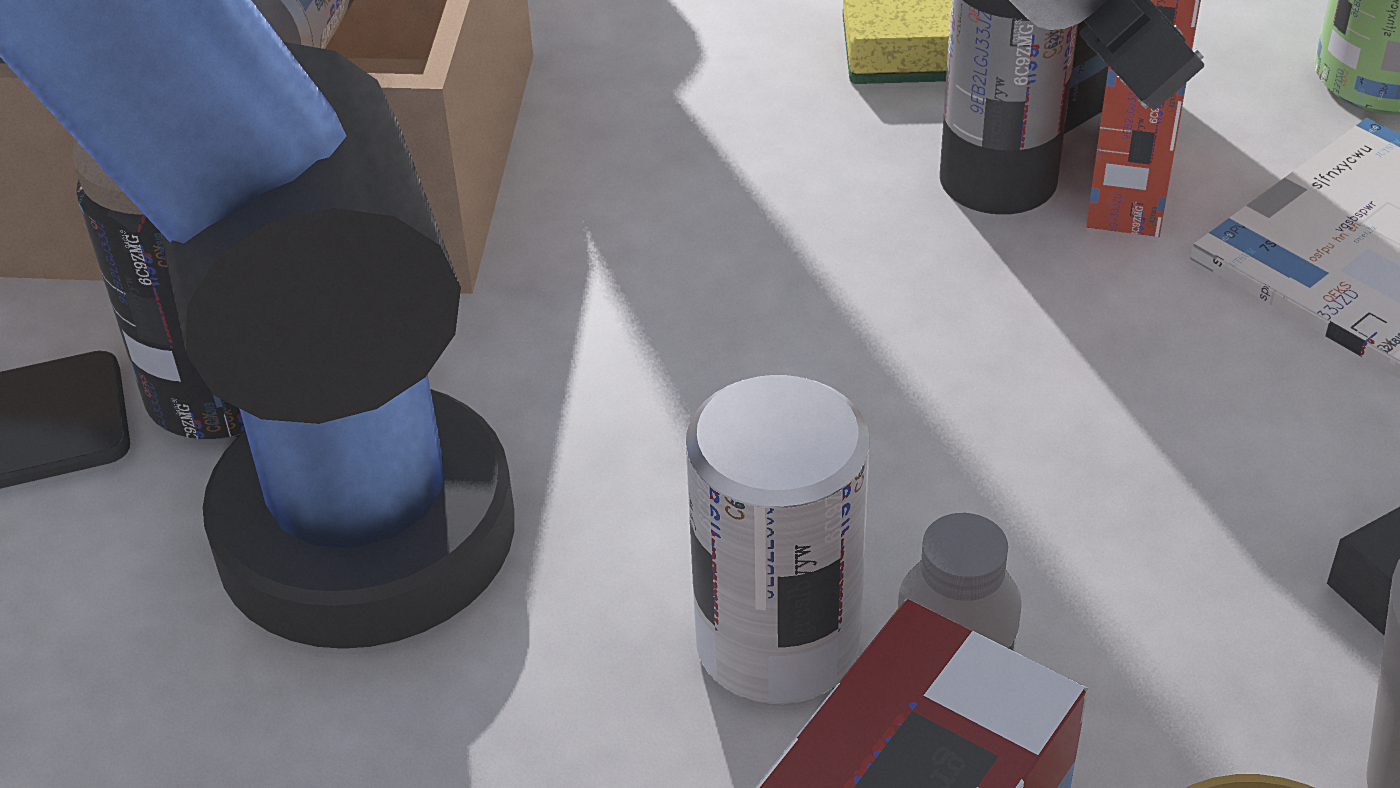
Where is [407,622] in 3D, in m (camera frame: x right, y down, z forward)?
(-0.117, 0.091, 0.781)

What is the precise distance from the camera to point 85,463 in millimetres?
862

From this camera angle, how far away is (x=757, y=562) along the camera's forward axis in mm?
701

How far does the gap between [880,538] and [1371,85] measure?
0.396m

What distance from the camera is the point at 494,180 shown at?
38.85 inches

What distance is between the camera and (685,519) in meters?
0.834

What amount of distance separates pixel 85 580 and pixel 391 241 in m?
0.253

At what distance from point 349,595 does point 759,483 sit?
18.6cm

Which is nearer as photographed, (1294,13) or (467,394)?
(467,394)

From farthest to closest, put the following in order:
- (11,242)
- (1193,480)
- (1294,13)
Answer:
1. (1294,13)
2. (11,242)
3. (1193,480)

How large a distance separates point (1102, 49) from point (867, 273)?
244mm

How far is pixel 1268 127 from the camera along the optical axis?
101.8 centimetres

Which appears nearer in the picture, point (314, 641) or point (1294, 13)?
point (314, 641)

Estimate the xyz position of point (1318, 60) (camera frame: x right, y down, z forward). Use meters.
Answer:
(0.329, -0.177, 1.037)

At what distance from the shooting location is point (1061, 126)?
3.129 ft

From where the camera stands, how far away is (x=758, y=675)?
29.41 inches

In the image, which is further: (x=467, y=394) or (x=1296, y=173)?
(x=1296, y=173)

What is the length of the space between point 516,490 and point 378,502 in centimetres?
9.3

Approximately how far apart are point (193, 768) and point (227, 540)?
0.304 ft

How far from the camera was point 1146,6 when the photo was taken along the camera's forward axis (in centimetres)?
71.5

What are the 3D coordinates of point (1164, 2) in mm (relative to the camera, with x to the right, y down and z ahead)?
(206, -174, 867)

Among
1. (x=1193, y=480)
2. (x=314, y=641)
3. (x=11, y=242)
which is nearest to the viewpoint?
(x=314, y=641)

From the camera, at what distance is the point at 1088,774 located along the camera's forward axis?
73.5 centimetres
